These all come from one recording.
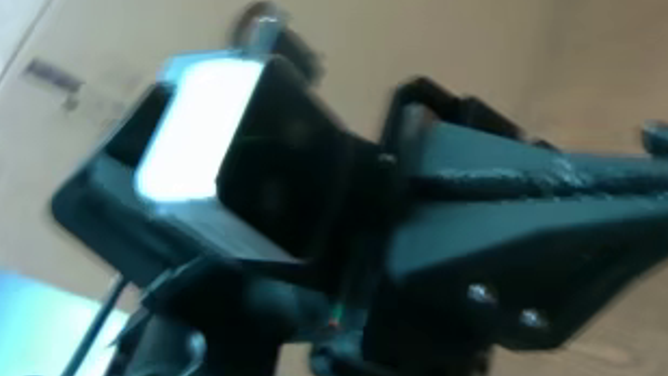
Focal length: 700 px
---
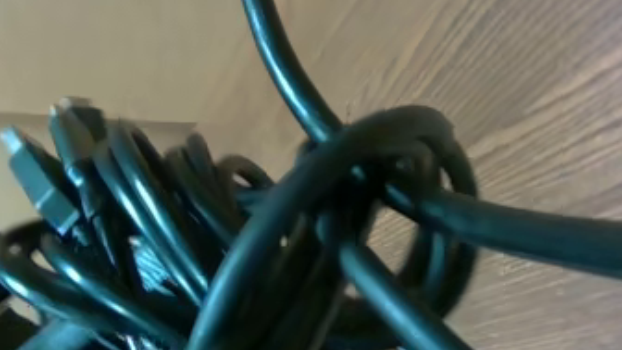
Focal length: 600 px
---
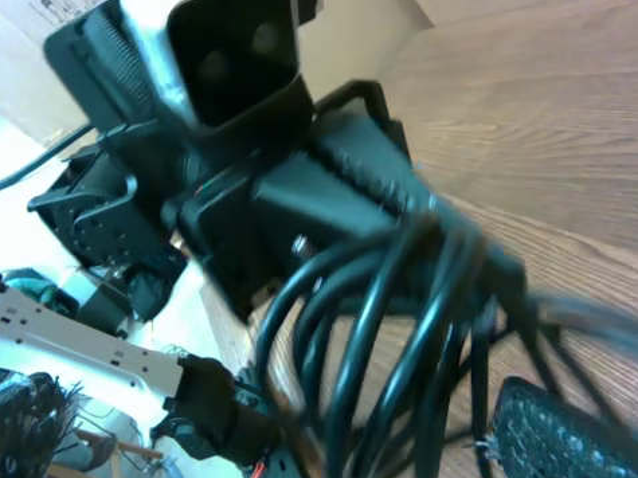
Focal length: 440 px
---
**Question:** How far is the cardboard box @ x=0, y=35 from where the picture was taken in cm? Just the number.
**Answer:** 70.0

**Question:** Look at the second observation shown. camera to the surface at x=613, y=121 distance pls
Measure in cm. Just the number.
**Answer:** 38.3

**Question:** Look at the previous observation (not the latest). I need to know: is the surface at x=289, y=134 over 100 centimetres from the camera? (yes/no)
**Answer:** No

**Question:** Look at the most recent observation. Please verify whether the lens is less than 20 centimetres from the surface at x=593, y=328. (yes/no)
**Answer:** No

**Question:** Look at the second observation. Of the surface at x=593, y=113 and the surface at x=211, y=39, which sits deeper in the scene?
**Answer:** surface at x=211, y=39

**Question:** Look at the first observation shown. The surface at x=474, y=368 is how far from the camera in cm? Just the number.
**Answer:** 21.5

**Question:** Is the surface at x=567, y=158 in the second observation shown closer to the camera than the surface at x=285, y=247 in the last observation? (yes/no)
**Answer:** No

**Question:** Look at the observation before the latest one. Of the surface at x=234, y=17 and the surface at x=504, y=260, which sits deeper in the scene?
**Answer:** surface at x=234, y=17

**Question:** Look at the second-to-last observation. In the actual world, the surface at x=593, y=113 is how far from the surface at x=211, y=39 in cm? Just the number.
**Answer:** 63.1

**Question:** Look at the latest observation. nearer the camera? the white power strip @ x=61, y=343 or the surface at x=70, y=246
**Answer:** surface at x=70, y=246

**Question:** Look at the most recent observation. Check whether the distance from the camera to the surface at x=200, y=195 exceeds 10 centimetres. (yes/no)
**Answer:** Yes

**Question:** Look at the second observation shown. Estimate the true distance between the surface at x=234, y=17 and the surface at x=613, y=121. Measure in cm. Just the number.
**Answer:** 60.3

